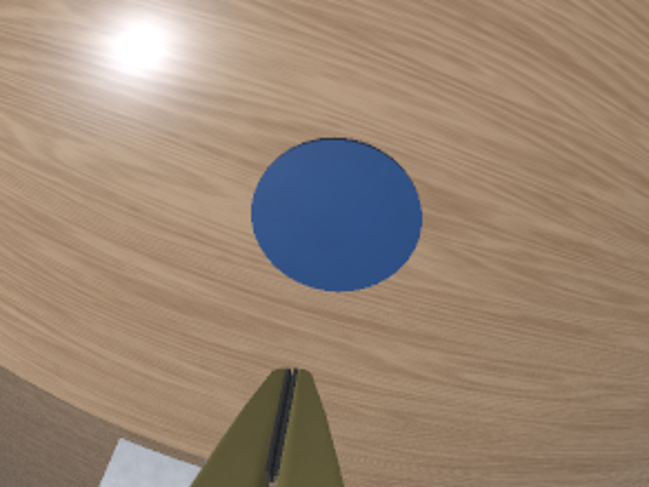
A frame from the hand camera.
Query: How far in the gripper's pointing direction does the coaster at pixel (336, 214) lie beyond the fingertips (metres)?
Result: Estimated 0.113 m.
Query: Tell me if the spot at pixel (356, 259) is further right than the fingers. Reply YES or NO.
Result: YES
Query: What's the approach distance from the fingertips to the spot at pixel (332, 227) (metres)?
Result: 0.113 m more.
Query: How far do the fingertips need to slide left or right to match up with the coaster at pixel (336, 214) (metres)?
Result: My estimate is 0.005 m right.
